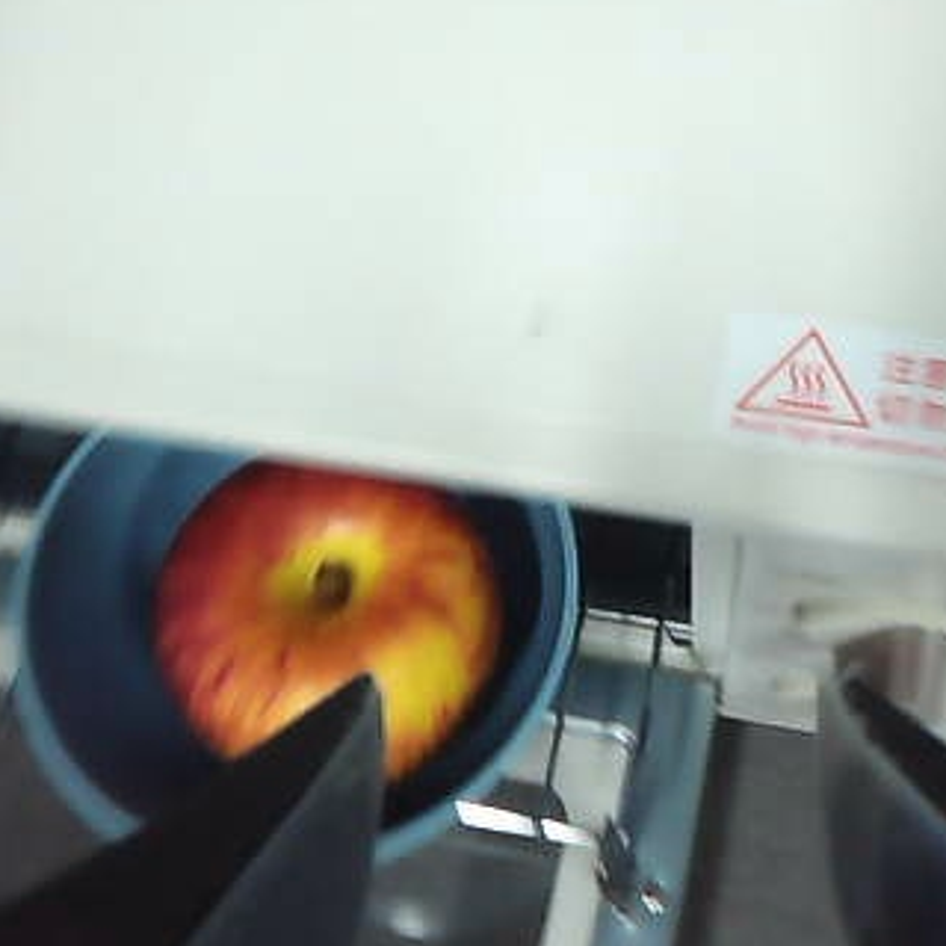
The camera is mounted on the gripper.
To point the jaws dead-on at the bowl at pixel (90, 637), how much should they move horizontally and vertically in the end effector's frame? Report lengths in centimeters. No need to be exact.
left by 11 cm, down by 7 cm
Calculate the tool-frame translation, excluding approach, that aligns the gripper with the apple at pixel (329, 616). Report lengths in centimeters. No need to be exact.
left by 6 cm, down by 6 cm
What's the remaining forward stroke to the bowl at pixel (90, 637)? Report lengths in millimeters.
137 mm
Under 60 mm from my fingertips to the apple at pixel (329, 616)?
no
